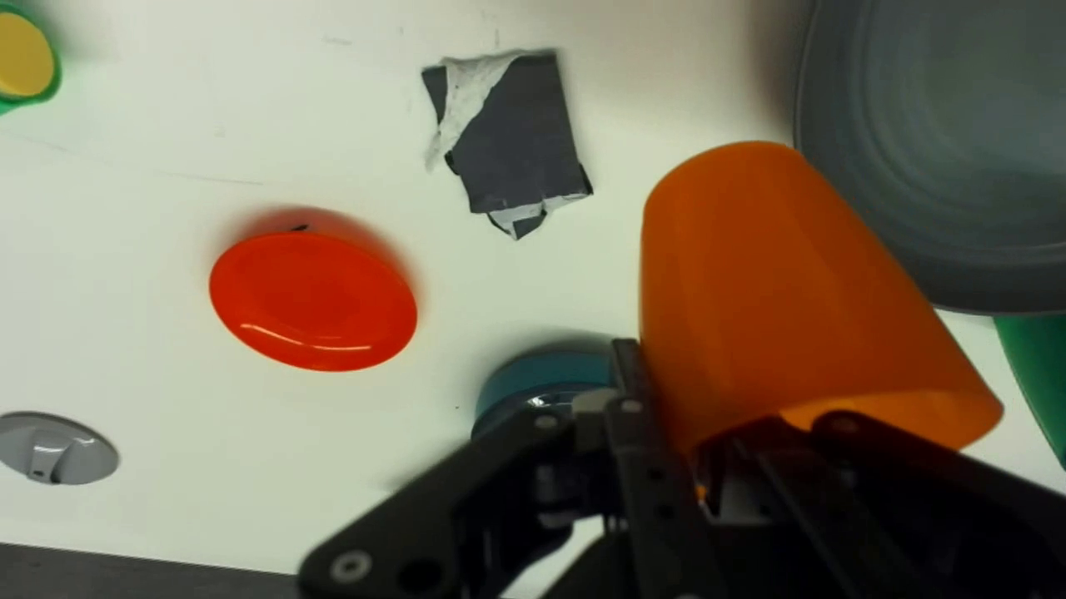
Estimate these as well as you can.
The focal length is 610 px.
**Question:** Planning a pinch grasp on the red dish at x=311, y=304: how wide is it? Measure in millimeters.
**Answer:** My estimate is 95 mm.

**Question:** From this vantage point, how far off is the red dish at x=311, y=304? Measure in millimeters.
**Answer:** Roughly 298 mm.

